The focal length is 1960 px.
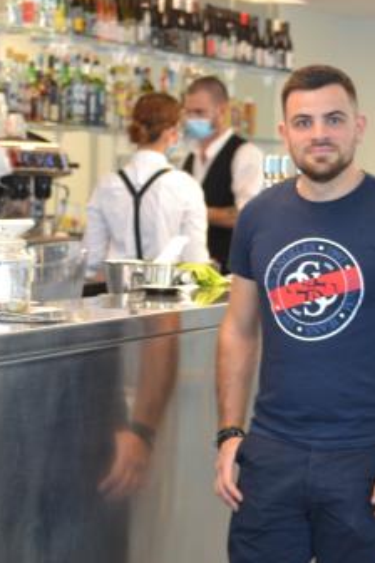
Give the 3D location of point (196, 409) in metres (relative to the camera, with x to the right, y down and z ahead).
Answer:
(0.02, 0.29, 4.47)

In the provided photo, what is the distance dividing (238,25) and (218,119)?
3.58m

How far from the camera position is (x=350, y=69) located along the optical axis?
580 inches

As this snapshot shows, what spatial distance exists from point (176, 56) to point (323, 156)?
275 inches

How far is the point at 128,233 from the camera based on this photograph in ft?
23.9

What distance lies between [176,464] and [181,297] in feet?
1.76

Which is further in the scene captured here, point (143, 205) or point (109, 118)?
point (109, 118)

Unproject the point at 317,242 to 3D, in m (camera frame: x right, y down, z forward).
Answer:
(0.27, -0.08, 4.04)

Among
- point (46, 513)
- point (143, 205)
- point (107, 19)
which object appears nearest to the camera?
point (46, 513)

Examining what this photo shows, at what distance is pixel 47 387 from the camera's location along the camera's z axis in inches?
146

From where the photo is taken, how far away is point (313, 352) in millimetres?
4028

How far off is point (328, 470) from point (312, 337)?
0.90 ft

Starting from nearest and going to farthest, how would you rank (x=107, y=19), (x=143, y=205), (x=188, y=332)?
(x=188, y=332), (x=143, y=205), (x=107, y=19)

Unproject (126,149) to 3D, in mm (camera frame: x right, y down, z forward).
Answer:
(-328, -704, 10518)

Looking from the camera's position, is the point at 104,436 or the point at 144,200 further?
the point at 144,200

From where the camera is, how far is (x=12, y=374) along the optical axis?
355 centimetres

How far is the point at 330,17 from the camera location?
558 inches

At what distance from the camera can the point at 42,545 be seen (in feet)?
12.1

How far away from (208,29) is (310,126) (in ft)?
24.5

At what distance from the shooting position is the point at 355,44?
14.7m

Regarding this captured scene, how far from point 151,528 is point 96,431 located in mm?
368

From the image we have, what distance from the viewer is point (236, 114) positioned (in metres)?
11.8

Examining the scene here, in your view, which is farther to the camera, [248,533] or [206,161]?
[206,161]
